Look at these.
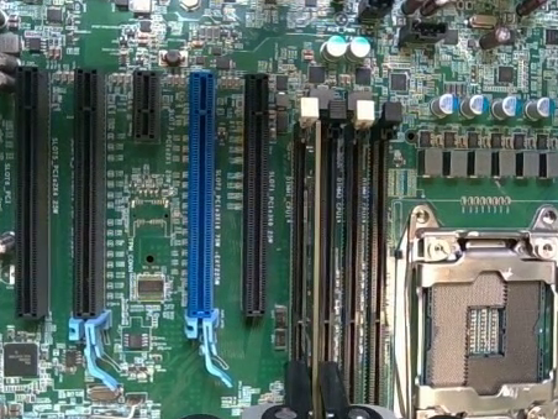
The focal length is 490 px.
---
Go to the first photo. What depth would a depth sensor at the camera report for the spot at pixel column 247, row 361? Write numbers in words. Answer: nineteen centimetres
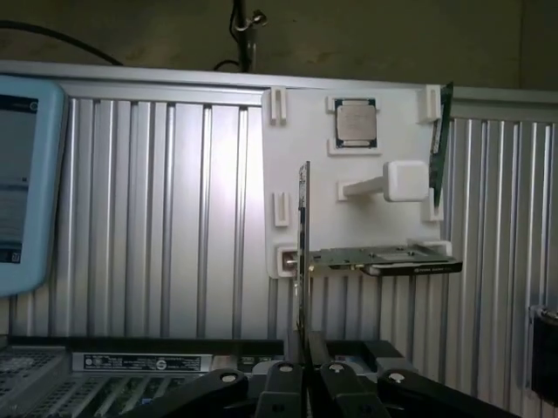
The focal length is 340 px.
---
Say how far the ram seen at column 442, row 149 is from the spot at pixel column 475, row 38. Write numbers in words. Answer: one hundred twenty-seven centimetres
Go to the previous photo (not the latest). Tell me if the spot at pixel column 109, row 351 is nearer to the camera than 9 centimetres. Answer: no
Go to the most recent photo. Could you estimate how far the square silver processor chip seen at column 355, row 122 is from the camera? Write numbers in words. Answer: thirty-six centimetres
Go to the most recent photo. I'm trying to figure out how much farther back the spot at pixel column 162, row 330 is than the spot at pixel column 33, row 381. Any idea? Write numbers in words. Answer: eight centimetres
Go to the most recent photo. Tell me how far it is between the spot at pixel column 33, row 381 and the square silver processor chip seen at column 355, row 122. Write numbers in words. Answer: thirty-nine centimetres
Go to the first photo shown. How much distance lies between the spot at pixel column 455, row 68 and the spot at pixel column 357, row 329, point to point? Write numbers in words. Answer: eleven centimetres
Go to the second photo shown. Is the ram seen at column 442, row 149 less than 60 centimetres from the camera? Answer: yes
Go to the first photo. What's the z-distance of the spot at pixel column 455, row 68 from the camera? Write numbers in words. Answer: twenty centimetres
